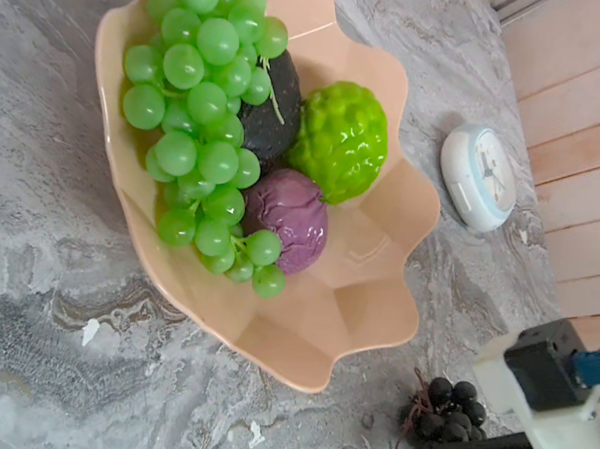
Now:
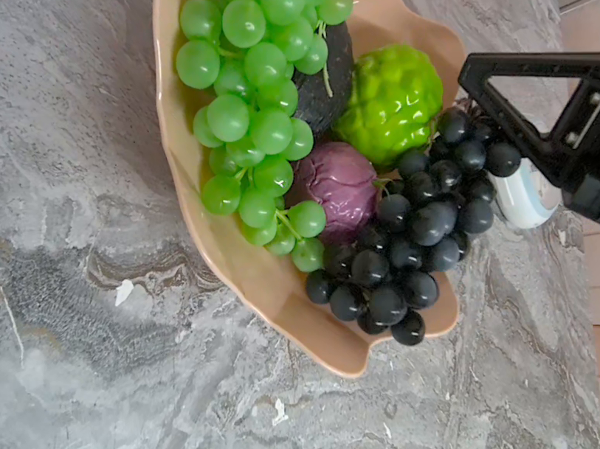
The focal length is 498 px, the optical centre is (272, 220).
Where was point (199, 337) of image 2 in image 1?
[169, 368]
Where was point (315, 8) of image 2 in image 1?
[253, 45]
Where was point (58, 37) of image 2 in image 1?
[10, 93]
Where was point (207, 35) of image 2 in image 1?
[151, 79]
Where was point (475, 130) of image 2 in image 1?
moved
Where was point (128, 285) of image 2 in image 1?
[94, 324]
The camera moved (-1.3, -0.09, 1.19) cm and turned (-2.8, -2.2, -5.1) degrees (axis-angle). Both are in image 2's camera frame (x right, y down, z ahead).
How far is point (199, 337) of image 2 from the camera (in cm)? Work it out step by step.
Match in image 1: (169, 368)
Lens distortion: small, but non-square pixels can throw off triangulation
Depth ≈ 26.7 cm
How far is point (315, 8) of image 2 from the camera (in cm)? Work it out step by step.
Match in image 1: (253, 45)
Lens distortion: small, but non-square pixels can throw off triangulation
Depth ≈ 22.7 cm
